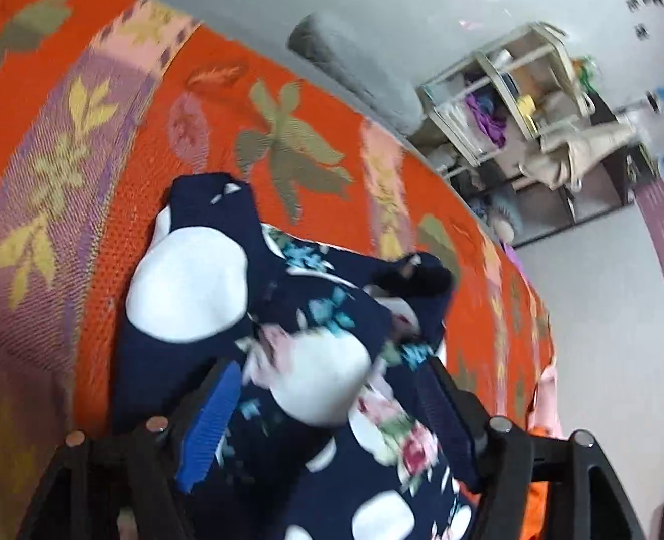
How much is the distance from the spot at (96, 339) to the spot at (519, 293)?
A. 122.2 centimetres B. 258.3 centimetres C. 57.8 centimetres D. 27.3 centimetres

C

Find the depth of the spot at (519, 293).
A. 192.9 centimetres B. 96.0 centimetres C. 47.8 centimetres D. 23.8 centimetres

C

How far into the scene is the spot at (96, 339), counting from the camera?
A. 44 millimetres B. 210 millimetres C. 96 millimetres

C

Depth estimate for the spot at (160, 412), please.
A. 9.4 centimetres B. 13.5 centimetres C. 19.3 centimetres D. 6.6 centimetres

A

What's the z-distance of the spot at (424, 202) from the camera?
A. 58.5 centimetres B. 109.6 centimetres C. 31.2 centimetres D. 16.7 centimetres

C

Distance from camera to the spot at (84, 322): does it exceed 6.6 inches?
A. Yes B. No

B

